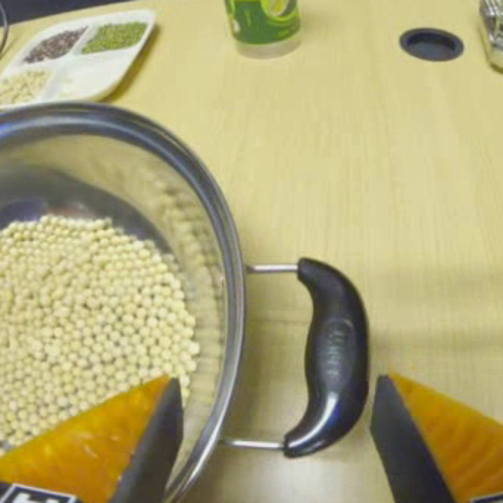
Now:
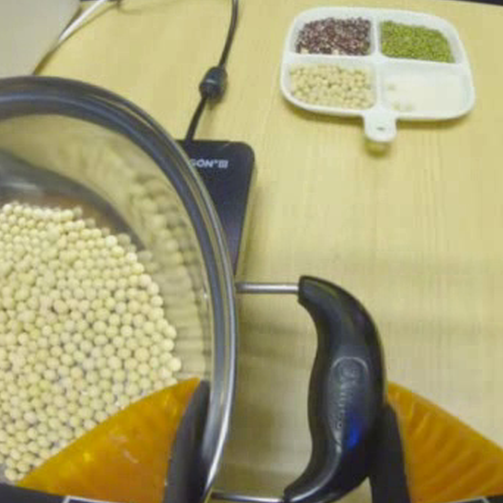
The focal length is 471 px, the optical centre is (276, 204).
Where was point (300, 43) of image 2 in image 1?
[26, 57]
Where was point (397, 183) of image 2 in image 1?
hidden
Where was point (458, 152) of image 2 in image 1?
hidden
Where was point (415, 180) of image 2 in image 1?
hidden
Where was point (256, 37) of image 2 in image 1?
[11, 57]
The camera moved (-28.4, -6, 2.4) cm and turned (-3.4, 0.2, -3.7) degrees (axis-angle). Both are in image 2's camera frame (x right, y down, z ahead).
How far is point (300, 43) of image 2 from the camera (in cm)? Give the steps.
In image 1: (26, 57)
Lens distortion: too large to triangulate
Depth by eye ~ 40.5 cm
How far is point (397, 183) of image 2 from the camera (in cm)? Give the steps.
In image 1: hidden, so can't triangulate
Depth by eye ~ 32.3 cm
